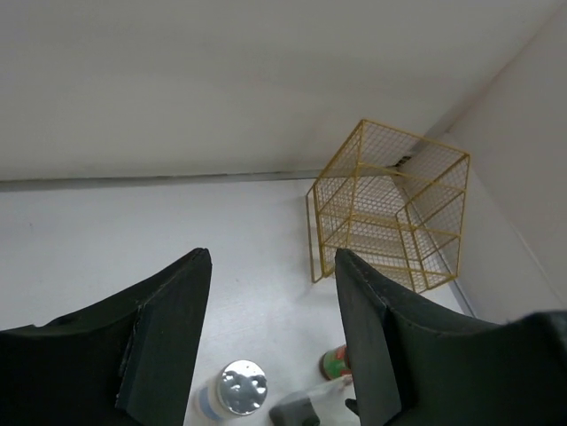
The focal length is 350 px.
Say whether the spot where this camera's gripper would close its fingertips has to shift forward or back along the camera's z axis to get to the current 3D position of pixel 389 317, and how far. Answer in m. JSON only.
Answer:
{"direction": "back", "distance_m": 0.073}

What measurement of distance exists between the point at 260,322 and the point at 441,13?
0.597m

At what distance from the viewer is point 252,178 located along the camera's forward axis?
75.3 cm

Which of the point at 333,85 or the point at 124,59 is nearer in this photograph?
the point at 124,59

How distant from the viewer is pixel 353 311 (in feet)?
0.365

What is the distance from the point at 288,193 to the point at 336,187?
131 mm

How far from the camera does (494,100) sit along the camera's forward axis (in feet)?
2.606

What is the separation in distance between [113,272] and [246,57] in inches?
15.25

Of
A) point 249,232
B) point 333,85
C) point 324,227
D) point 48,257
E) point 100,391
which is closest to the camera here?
point 100,391

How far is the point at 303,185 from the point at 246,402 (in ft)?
1.665

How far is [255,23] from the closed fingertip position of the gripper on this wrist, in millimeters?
428

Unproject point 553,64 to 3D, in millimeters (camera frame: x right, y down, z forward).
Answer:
(531, -305, 682)

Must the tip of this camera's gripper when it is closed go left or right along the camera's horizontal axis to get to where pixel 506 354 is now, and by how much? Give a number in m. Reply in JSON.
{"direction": "right", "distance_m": 0.032}

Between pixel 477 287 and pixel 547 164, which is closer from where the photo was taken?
pixel 547 164

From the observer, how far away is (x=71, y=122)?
1.654ft

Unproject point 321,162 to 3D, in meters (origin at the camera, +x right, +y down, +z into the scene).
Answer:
(0.084, -0.132, 0.835)

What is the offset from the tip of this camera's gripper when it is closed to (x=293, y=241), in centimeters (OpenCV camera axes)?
(2.1, 3.2, 55.6)

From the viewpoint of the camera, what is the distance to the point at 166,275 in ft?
0.356

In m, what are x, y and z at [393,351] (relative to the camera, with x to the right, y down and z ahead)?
(0.022, 0.027, 0.070)

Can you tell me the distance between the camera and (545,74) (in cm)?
69.5

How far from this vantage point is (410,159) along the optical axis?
1003 mm

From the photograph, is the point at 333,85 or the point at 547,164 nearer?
the point at 333,85

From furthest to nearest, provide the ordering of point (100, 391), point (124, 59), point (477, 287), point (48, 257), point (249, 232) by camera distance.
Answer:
1. point (477, 287)
2. point (249, 232)
3. point (48, 257)
4. point (124, 59)
5. point (100, 391)

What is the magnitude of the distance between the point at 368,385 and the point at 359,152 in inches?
21.62

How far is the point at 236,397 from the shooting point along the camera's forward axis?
38.1cm

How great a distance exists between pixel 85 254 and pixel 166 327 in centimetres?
52.7

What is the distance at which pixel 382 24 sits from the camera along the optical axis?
0.544m
